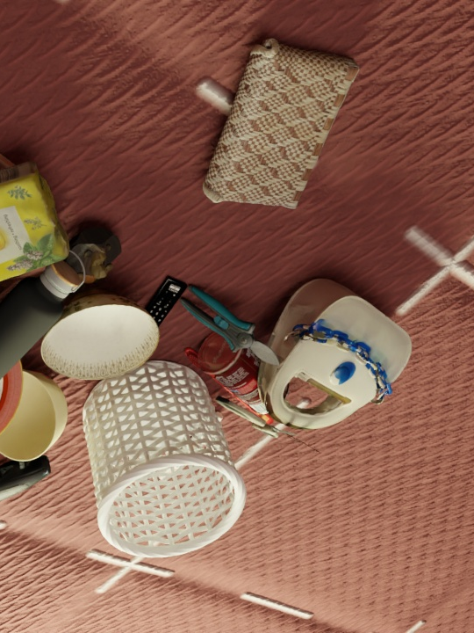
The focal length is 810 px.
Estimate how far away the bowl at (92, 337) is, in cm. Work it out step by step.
Opposite edges: (43, 338), (159, 338)
Actual size across the view: about 14.3 cm
Size in pixels = 159 - 43 = 116 px
Depth = focal length * actual size / size in pixels = 810 * 14.3 / 116 = 99.9 cm
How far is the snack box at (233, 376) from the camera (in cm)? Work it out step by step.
Opposite edges: (187, 349), (270, 419)
Actual size across the view: about 14.6 cm
Size in pixels = sqrt((270 - 187)^2 + (419 - 349)^2) = 109 px
Depth = focal length * actual size / size in pixels = 810 * 14.6 / 109 = 108.5 cm
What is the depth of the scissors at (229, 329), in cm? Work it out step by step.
Opposite edges: (181, 298), (279, 364)
Actual size across the view: about 15.0 cm
Size in pixels = sqrt((279 - 181)^2 + (364 - 298)^2) = 118 px
Depth = focal length * actual size / size in pixels = 810 * 15.0 / 118 = 103.0 cm
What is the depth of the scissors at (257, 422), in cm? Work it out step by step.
Opposite edges: (216, 396), (318, 452)
Actual size across the view: about 16.4 cm
Size in pixels = sqrt((318 - 216)^2 + (452 - 396)^2) = 116 px
Depth = focal length * actual size / size in pixels = 810 * 16.4 / 116 = 114.5 cm
